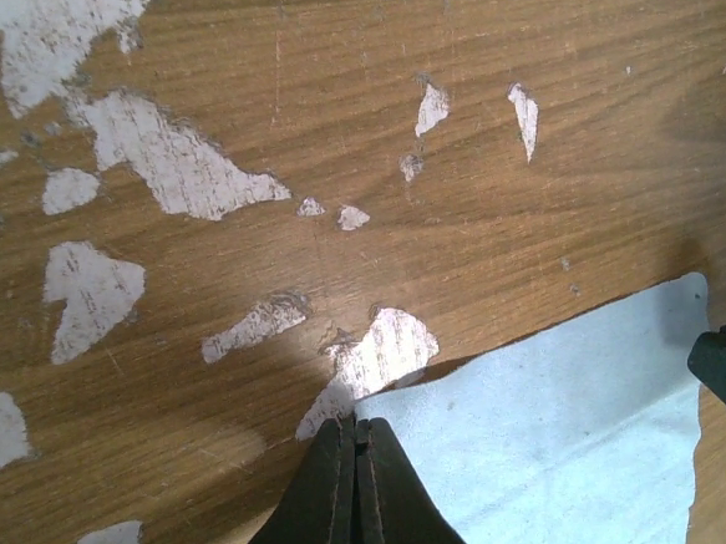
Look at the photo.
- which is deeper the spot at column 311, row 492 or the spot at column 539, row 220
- The spot at column 539, row 220
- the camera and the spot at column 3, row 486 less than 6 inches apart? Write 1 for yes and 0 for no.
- 1
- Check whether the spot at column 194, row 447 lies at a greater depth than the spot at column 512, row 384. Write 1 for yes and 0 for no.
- 0
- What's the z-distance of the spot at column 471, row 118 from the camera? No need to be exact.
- Roughly 4 inches
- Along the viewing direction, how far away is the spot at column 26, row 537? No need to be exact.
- Roughly 3 inches
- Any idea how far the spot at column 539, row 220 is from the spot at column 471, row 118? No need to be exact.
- Roughly 1 inch
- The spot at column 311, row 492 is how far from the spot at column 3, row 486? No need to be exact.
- Roughly 2 inches
